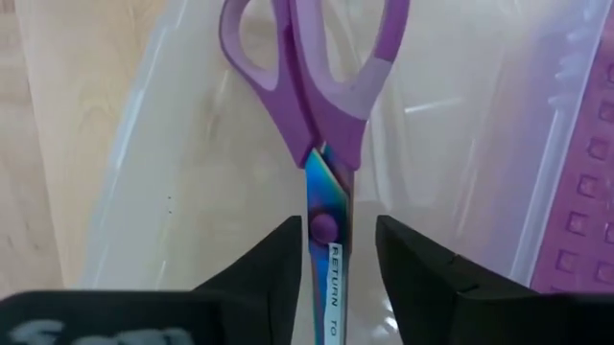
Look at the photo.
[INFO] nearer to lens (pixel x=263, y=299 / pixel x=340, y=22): pixel x=263, y=299
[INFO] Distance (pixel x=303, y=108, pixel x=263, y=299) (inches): 2.3
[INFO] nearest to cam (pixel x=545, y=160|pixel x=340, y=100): pixel x=340, y=100
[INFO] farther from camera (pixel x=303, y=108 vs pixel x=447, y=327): pixel x=303, y=108
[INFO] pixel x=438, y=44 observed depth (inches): 5.4
